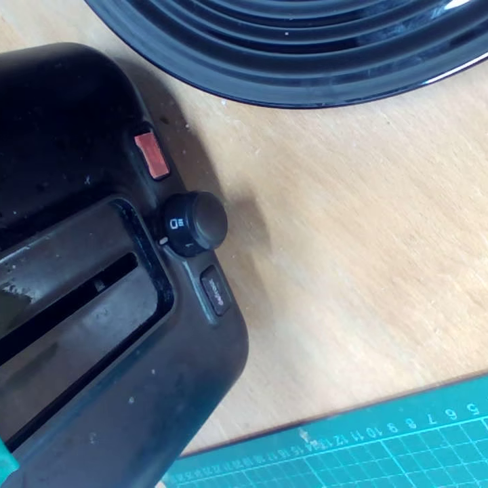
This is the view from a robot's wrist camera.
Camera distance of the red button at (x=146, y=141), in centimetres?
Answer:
About 28.3 centimetres.
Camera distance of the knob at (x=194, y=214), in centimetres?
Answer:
About 27.6 centimetres.
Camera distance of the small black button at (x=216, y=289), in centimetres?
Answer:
About 30.9 centimetres.
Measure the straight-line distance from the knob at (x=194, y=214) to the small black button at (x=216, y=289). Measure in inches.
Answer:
2.2 inches or so.
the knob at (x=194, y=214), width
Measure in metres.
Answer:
About 0.036 metres across.
